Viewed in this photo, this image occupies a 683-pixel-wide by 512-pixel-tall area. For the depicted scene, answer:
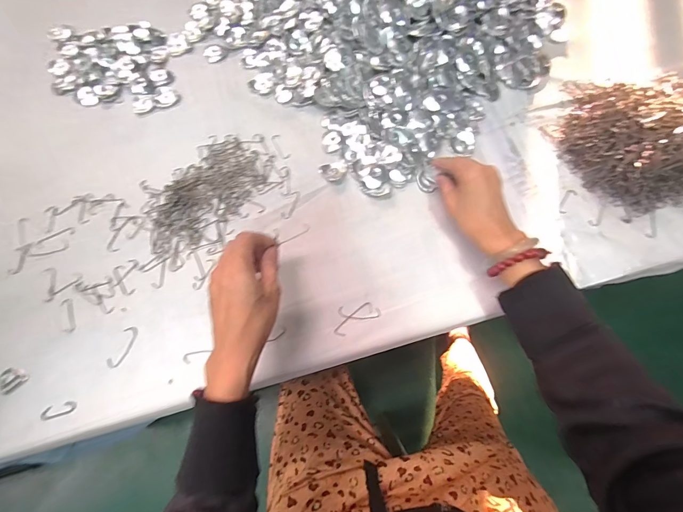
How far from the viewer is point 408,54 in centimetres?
50.4

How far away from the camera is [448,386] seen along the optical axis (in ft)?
2.508

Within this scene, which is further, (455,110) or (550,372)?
(455,110)

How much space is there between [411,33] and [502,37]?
15.0 cm

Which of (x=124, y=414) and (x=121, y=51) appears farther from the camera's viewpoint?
(x=121, y=51)

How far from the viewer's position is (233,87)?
539 millimetres

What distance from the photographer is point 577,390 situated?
306 mm

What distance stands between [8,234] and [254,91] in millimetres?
380

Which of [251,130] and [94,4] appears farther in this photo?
[94,4]

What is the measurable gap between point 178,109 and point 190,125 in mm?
37

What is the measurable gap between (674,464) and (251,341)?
1.061 feet

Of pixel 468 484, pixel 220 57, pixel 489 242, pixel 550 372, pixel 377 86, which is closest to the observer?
pixel 550 372

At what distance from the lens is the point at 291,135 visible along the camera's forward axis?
513 mm

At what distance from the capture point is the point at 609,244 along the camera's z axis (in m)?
0.460

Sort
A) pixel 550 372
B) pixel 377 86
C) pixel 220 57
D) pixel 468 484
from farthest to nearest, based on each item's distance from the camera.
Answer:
1. pixel 220 57
2. pixel 377 86
3. pixel 468 484
4. pixel 550 372

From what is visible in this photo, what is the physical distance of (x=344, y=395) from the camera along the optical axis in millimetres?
575

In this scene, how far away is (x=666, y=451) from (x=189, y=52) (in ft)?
2.382

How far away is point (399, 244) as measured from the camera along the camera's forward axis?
1.517 feet

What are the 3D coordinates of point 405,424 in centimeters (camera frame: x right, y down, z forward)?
(18.5, 48.6, 102.1)

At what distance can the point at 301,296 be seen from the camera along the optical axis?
1.442ft

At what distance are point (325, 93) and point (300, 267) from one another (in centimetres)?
25.1

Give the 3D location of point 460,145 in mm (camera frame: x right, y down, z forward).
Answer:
(168, -156, 499)

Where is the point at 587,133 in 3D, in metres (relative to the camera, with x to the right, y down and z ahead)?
(0.322, -0.161, 0.463)
